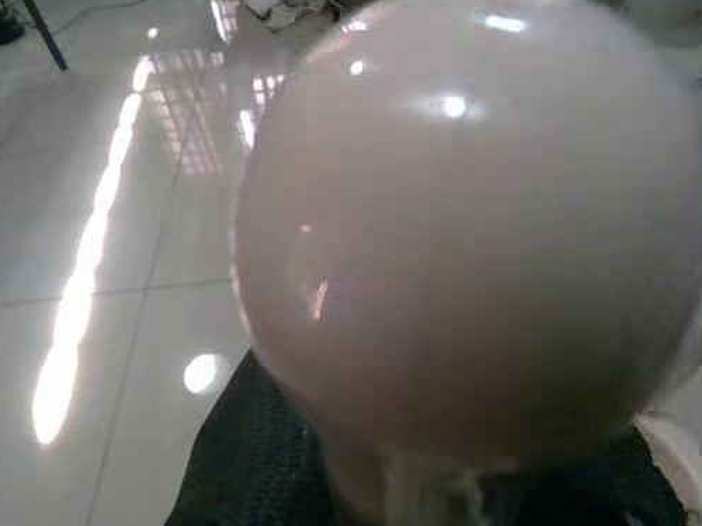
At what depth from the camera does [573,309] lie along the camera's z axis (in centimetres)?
5.5

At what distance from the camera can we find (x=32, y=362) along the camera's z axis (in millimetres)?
960

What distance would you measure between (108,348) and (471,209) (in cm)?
101.8

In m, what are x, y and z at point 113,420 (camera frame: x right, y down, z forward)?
(-0.365, 0.241, 0.881)

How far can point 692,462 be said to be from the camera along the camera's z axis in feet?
1.712

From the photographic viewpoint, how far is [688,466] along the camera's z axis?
517 mm

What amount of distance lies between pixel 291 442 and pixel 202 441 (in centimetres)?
1.1

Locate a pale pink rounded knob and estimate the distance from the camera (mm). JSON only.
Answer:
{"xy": [475, 205], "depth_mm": 54}

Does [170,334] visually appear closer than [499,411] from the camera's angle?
No

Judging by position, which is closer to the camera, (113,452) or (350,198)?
(350,198)

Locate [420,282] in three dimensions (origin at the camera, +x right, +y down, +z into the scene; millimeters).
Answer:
(7, 2, 55)

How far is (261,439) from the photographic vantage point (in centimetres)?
6.1

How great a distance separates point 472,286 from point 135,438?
90.9 cm

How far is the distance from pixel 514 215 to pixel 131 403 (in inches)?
37.13

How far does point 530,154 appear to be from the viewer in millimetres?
54

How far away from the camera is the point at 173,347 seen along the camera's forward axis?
0.959 m

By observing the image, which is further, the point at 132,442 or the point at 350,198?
the point at 132,442

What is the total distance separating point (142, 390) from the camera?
91.1 cm
